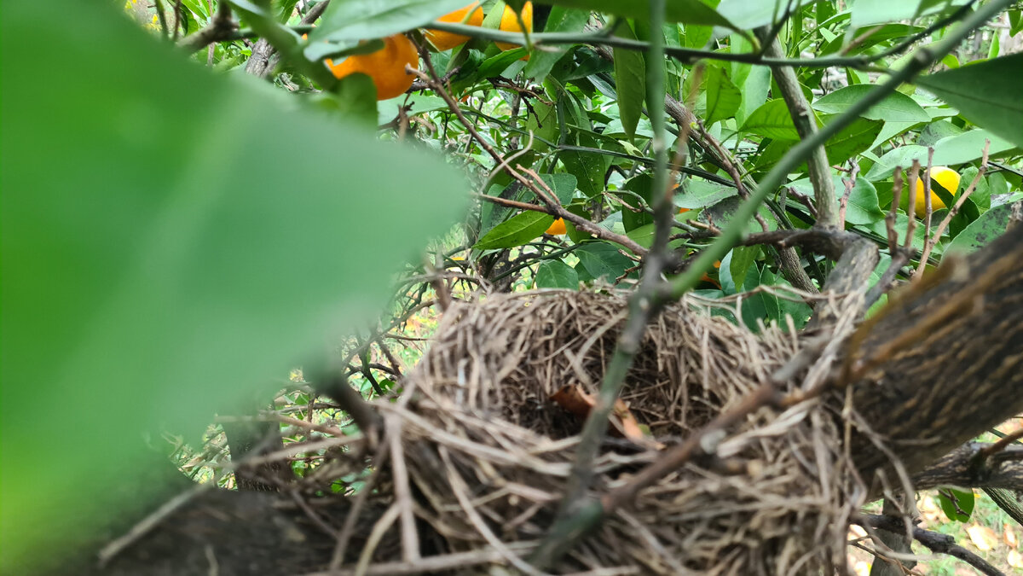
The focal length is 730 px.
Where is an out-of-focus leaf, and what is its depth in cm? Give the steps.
Position in the image: (875, 112)
Edge pixels: (817, 98), (930, 117)
Size in the image = √((930 - 817)² + (117 - 98)²) = 115 px
Actual size ≈ 7.7 cm
Depth = focal length × actual size / size in the image = 730 × 7.7 / 115 = 48.9 cm
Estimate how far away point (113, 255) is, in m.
0.16
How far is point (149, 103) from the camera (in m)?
0.17
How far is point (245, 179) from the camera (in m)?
0.17
